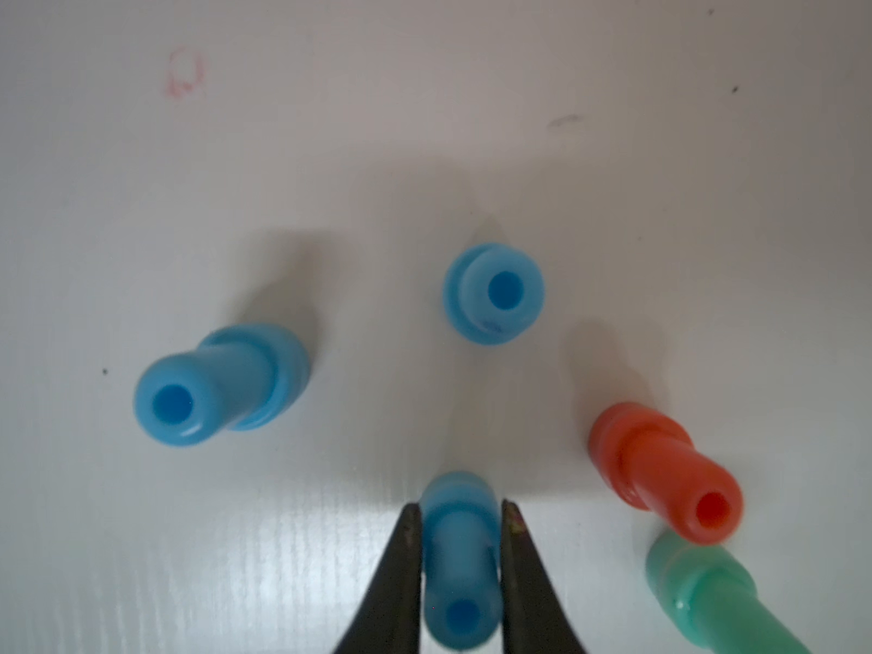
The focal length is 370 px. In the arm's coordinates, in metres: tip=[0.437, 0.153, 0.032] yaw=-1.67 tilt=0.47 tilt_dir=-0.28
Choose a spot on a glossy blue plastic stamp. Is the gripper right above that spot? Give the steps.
Glossy blue plastic stamp: pixel (459, 567)
Going straight down, the gripper lands at: (464, 529)
Gap right in the image: about -0.003 m
Gap up in the image: about 0.000 m
Image right, in the arm's axes = (cos(yaw), sin(yaw)) = (cos(-1.67), sin(-1.67)) = (-0.099, -0.995)
Image up, in the arm's axes = (-sin(yaw), cos(yaw)) = (0.995, -0.099)
Move = gap right * image right + gap up * image up = -0.003 * (-0.099, -0.995) + 0.000 * (0.995, -0.099) = (0.000, 0.003) m
Goal = tip + move = (0.437, 0.153) + (0.000, 0.003) = (0.437, 0.156) m
Distance to move = sqrt(0.000^2 + 0.003^2) = 0.003 m
Lined up (within 0.02 m)? 0.003 < 0.02, so yes
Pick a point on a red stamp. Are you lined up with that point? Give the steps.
Red stamp: pixel (663, 470)
Going straight down, the gripper lands at: (464, 529)
Gap right in the image: about 0.051 m
Gap up in the image: about 0.015 m
Image right, in the arm's axes = (cos(yaw), sin(yaw)) = (cos(-1.67), sin(-1.67)) = (-0.099, -0.995)
Image up, in the arm's axes = (-sin(yaw), cos(yaw)) = (0.995, -0.099)
Move = gap right * image right + gap up * image up = 0.051 * (-0.099, -0.995) + 0.015 * (0.995, -0.099) = (0.010, -0.052) m
Goal = tip + move = (0.437, 0.153) + (0.010, -0.052) = (0.447, 0.101) m
Distance to move = sqrt(0.010^2 + (-0.052)^2) = 0.053 m
Lined up (within 0.02 m)? 0.053 >= 0.02, so no
